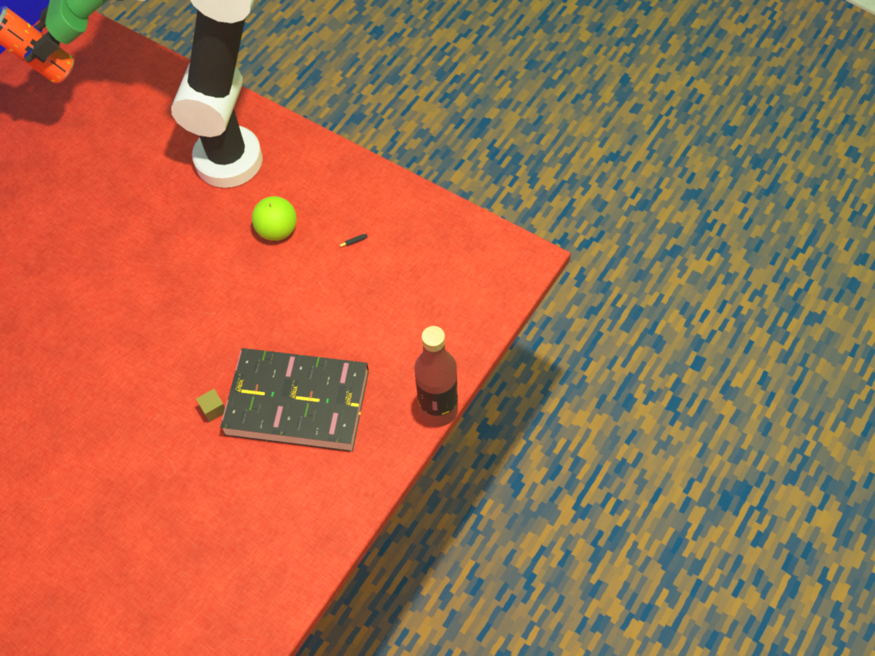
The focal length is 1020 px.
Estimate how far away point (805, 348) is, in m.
2.339
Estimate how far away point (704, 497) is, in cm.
217.2
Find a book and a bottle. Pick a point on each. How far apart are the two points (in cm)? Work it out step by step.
Book: at (295, 399), depth ~ 153.1 cm
Bottle: at (436, 380), depth ~ 140.7 cm
Difference in the image plane ~ 21.5 cm
Depth difference = 153.1 - 140.7 = 12.4 cm
Straight-line distance = sqrt(difference in the image plane**2 + depth difference**2) = sqrt(21.5**2 + 12.4**2) = 24.8 cm
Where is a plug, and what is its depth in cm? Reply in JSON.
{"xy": [354, 240], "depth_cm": 169.6}
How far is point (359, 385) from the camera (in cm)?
153.9
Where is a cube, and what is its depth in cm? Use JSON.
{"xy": [211, 405], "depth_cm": 153.1}
